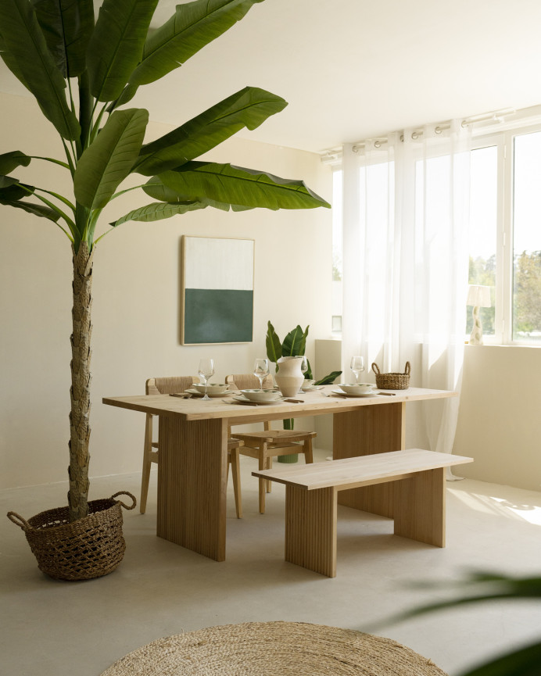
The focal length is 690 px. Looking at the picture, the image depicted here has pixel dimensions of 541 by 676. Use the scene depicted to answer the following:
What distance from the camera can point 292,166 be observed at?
6164 mm

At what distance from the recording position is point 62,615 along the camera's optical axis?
2.71 m

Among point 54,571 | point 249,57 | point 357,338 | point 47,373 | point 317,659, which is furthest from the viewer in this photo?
point 357,338

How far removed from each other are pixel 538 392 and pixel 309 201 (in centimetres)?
259

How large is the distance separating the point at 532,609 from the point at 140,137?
2486 millimetres

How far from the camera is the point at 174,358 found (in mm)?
5484

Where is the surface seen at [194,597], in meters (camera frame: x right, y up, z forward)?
(-0.32, -1.09, 2.88)

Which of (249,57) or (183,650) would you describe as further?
(249,57)

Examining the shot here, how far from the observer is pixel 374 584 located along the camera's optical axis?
9.98 feet

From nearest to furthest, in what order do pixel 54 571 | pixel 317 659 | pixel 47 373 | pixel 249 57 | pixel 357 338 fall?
pixel 317 659, pixel 54 571, pixel 249 57, pixel 47 373, pixel 357 338

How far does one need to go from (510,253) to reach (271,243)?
204 cm

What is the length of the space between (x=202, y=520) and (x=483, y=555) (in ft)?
4.65

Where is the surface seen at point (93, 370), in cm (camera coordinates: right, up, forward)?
(-130, -24, 505)

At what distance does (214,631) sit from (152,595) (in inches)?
18.4

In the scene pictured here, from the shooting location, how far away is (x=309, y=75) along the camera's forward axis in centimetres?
431

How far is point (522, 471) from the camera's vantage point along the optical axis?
16.1ft

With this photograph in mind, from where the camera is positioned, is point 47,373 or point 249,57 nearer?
point 249,57

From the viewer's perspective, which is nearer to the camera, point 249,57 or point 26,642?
point 26,642

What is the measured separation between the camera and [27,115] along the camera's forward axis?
473 centimetres

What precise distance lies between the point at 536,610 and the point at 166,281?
11.7ft

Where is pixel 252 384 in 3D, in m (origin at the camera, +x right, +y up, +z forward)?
(-0.12, -0.31, 4.55)

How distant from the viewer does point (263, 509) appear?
13.9 ft

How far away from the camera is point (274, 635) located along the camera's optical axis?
2.53m
